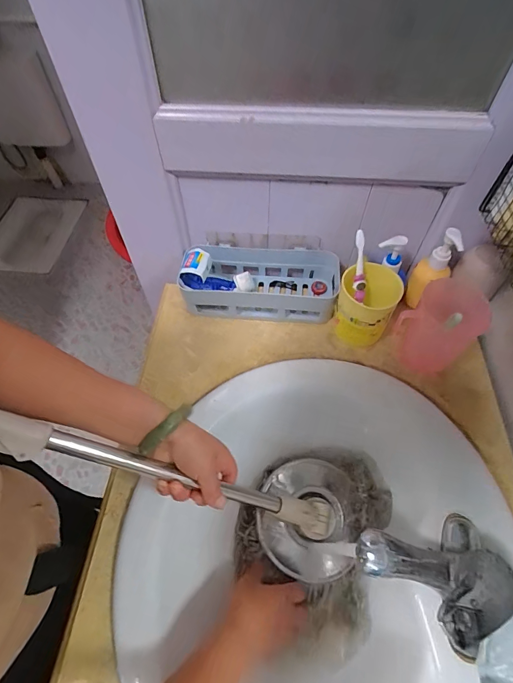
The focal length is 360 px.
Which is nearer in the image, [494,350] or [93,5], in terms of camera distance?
[93,5]

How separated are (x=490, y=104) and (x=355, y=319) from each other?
0.290 metres

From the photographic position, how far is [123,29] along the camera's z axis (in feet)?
1.193

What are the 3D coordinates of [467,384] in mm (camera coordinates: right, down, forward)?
(291, 60, 494)

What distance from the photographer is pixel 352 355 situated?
1.820 ft

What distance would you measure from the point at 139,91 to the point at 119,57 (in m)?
0.033

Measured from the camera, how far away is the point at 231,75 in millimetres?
419

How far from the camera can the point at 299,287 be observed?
63.8 centimetres

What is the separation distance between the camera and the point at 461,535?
399 mm

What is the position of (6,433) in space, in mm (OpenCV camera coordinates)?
(-220, 81, 310)

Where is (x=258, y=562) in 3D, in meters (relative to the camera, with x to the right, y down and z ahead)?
(0.002, 0.302, 0.483)

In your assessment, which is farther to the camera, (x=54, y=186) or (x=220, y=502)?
(x=54, y=186)

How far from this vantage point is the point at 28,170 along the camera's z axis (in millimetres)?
1710

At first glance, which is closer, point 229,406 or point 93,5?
point 93,5

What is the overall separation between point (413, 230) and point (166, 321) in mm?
425

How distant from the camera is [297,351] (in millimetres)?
559

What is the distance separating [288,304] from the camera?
55.2 cm

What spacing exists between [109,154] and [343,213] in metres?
0.350

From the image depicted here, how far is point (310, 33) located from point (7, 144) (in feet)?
6.193

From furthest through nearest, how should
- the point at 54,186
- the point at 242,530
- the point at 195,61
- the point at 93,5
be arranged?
the point at 54,186 → the point at 242,530 → the point at 195,61 → the point at 93,5

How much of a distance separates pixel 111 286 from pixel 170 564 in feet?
4.478

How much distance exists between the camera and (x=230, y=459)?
42.4 cm

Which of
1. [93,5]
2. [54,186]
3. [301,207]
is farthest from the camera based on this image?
[54,186]
